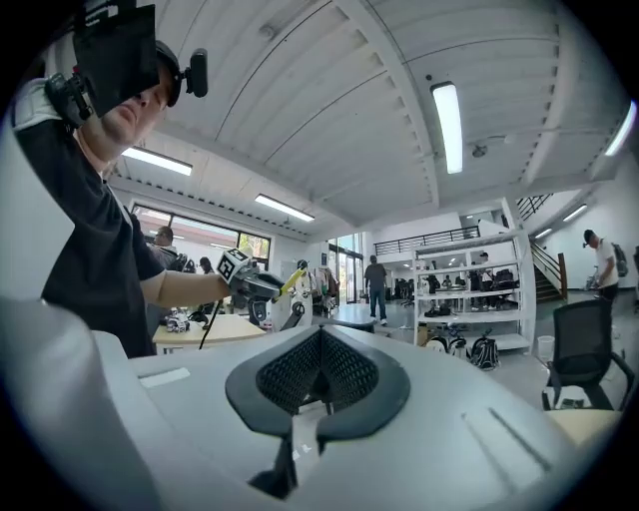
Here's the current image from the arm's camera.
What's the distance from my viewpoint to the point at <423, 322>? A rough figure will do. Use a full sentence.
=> The distance between the lens and the point at <423, 322> is 2.1 meters.
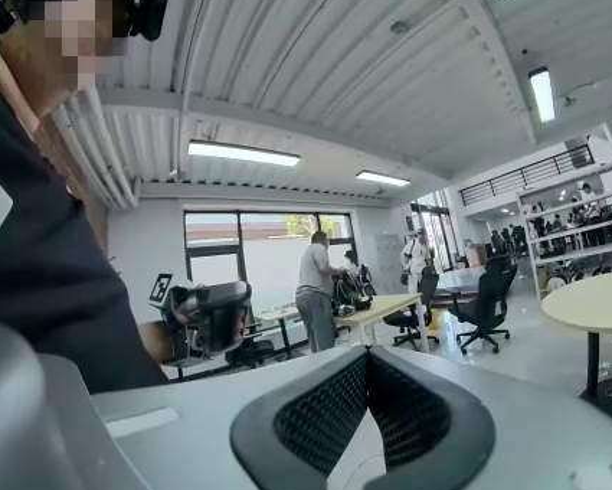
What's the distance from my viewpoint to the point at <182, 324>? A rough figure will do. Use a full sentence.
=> The distance between the lens and the point at <182, 324> is 0.3 meters.
